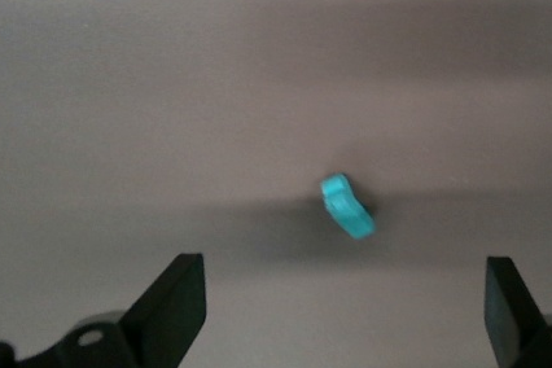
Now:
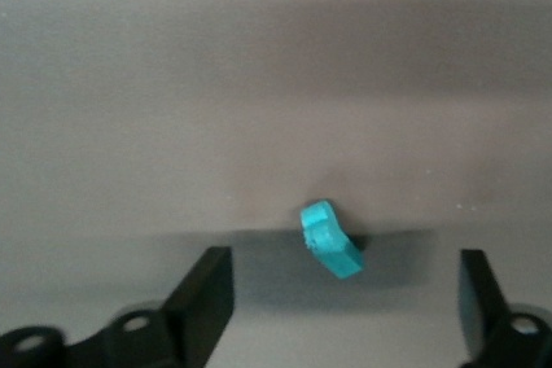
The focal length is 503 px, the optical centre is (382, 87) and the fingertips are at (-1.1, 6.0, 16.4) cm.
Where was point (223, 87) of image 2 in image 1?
[257, 81]
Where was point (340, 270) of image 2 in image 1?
[355, 231]
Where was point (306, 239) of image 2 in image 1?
[326, 204]
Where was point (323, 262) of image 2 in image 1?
[341, 224]
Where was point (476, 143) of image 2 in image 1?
[468, 124]
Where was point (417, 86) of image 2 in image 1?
[421, 77]
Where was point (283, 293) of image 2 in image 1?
[306, 250]
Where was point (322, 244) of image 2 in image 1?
[339, 209]
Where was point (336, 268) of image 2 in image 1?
[351, 230]
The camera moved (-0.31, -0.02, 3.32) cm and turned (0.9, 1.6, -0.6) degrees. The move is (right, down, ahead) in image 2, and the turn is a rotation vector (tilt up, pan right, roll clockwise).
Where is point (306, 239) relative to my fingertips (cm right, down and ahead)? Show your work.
Same point in image 1: (326, 204)
Lens distortion: small
With the camera's turn undone = (326, 204) rotated by (-0.9, -1.6, 0.6) degrees = (310, 212)
Shift in y = 212 - 239 = -27 px
Pixels from centre = 212 - 87 = 125 px
Depth = (focal length * move down - pixels from centre * move ahead) / shift = (503 * (-0.02) - 125 * 3.32) / (-27) = (-10.06 - 415) / (-27) = -425.06 / (-27) = 15.7 cm
Right of the camera = (x - centre x) * depth / focal length = (306 - 382) * 15.7 / 503 = -2.4 cm
Down from the camera = (y - centre y) * depth / focal length = (239 - 87) * 15.7 / 503 = 4.7 cm
Offset = (right, down, depth) - fingertips = (-2.4, 4.7, 15.7) - (-1.1, 6.0, 16.4) = (-1.3, -1.3, -0.7) cm
Between the fingers? maybe
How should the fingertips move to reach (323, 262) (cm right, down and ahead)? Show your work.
Same point in image 1: (341, 224)
Lens distortion: small
With the camera's turn undone = (341, 224) rotated by (-0.9, -1.6, 0.6) degrees = (325, 232)
Shift in y = 232 - 262 = -30 px
Pixels from centre = 232 - 87 = 145 px
Depth = (focal length * move down - pixels from centre * move ahead) / shift = (503 * (-0.02) - 145 * 3.32) / (-30) = (-10.06 - 481.4) / (-30) = -491.46 / (-30) = 16.4 cm
Right of the camera = (x - centre x) * depth / focal length = (323 - 382) * 16.4 / 503 = -1.9 cm
Down from the camera = (y - centre y) * depth / focal length = (262 - 87) * 16.4 / 503 = 5.7 cm
Offset = (right, down, depth) - fingertips = (-1.9, 5.7, 16.4) - (-1.1, 6.0, 16.4) = (-0.8, -0.3, 0.0) cm
Between the fingers? yes
